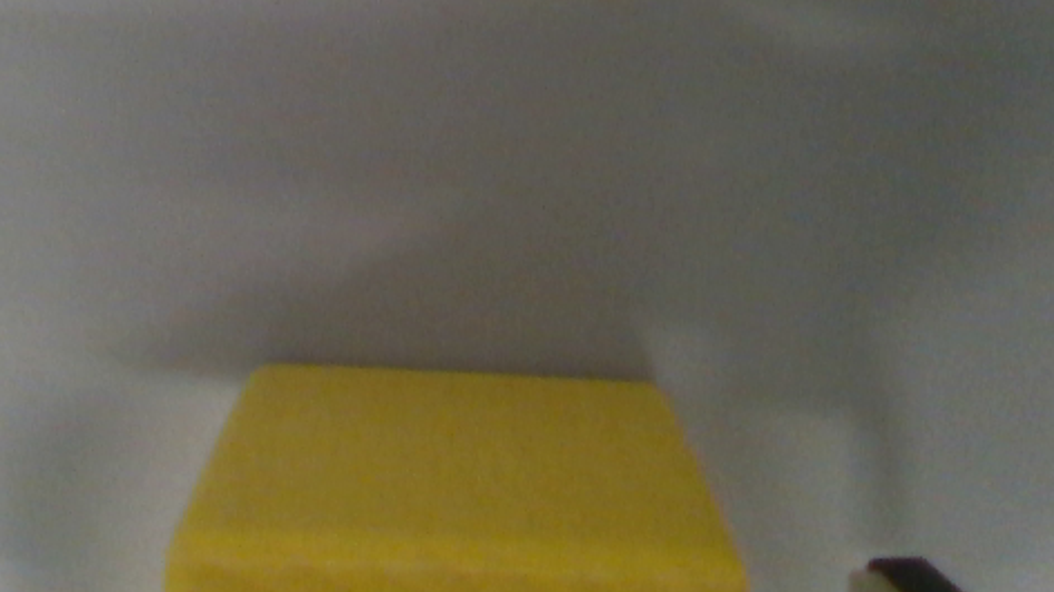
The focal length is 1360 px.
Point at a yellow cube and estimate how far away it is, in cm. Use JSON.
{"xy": [369, 501], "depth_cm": 10.6}
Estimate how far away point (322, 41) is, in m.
0.134
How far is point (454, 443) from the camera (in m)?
0.118
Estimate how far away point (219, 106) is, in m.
0.135
